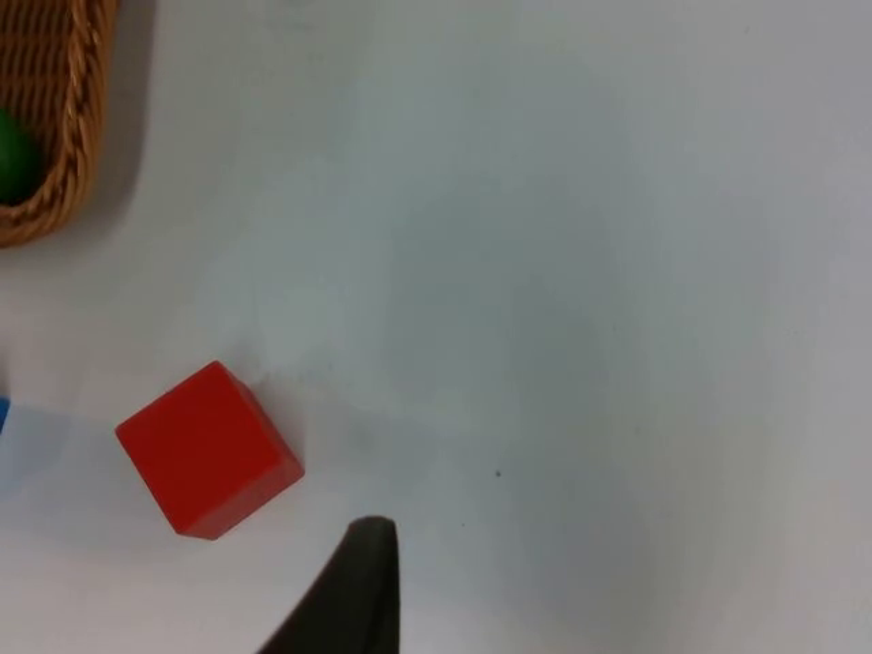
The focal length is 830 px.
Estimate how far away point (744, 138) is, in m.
0.410
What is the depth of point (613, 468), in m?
0.365
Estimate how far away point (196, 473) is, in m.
0.319
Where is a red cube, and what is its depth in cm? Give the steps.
Pixel: (209, 447)
Opposite edges: (165, 392), (251, 513)
Apparent size = √((251 − 165)² + (513 − 392)²) = 148 px
True size ≈ 6.3 cm
Distance from the camera = focal length × true size ÷ apparent size = 830 × 6.3 ÷ 148 = 35.3 cm
